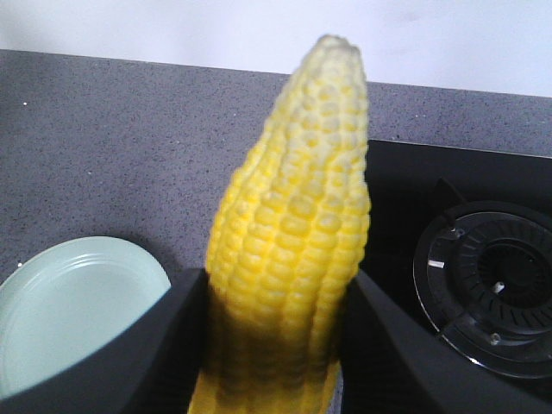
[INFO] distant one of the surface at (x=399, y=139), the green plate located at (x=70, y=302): the surface at (x=399, y=139)
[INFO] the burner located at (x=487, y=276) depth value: 417 millimeters
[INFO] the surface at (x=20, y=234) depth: 504 millimeters
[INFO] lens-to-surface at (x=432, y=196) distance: 482 millimeters
